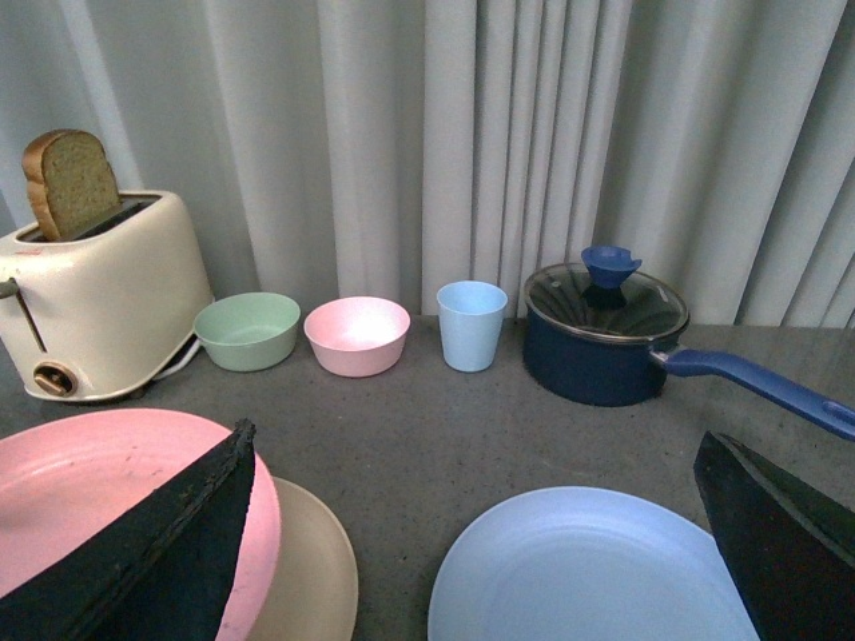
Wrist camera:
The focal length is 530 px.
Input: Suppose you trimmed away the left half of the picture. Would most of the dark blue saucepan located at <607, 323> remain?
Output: yes
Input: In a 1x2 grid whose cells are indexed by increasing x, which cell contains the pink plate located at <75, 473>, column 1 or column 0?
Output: column 0
